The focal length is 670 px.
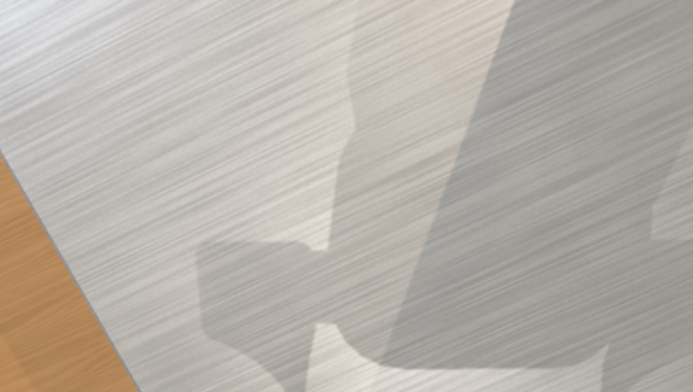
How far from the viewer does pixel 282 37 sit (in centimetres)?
16.2

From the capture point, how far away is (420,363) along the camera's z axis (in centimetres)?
16.5

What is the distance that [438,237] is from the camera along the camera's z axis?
6.35 inches

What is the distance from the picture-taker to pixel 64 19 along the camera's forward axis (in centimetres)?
17.0

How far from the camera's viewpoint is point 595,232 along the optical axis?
0.155 m

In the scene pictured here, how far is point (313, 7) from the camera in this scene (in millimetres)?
161
